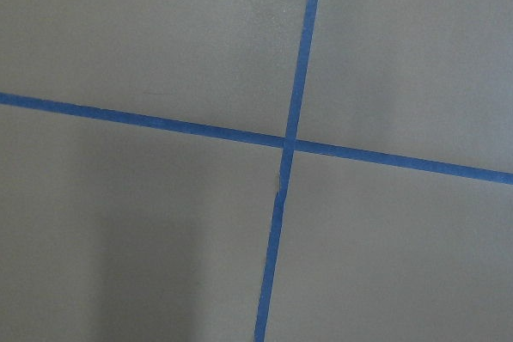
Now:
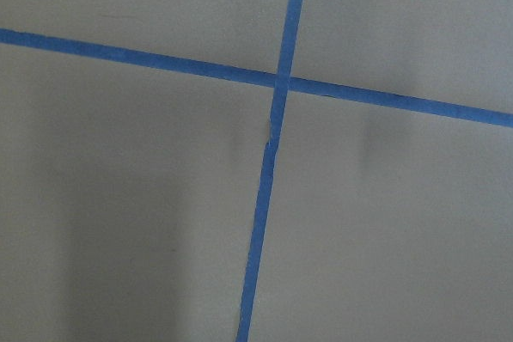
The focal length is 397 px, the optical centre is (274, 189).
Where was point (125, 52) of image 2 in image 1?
[163, 121]
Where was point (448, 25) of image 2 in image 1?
[423, 98]
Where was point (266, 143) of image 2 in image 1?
[276, 193]
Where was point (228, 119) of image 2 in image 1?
[245, 173]
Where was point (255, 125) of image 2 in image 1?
[267, 178]
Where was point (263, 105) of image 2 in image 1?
[274, 162]
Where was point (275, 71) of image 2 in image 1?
[283, 135]
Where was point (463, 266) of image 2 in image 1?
[446, 298]
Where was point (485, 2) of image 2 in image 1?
[451, 79]
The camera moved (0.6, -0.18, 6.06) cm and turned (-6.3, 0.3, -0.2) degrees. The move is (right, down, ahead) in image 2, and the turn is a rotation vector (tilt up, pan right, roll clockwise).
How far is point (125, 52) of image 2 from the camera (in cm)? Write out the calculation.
In image 1: (163, 121)
Lens distortion: small
Corrected for the turn = (163, 121) rotated by (6.3, -0.3, 0.2) degrees = (158, 74)
Disparity in x = 158 - 125 = 33 px
Pixels from centre = 158 - 274 = -116 px
Depth = (focal length * move right - pixels from centre * move ahead) / disparity = (397 * 0.6 - (-116) * 6.06) / 33 = (238.2 - (-702.96)) / 33 = 941.16 / 33 = 28.5 cm
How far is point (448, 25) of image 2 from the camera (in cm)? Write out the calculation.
In image 1: (423, 98)
Lens distortion: small
Corrected for the turn = (423, 98) rotated by (6.3, -0.3, 0.2) degrees = (426, 51)
Disparity in y = 51 - 25 = 26 px
Pixels from centre = 51 - 189 = -138 px
Depth = (focal length * move down - pixels from centre * move ahead) / disparity = (397 * (-0.18) - (-138) * 6.06) / 26 = (-71.46 - (-836.28)) / 26 = 764.82 / 26 = 29.4 cm
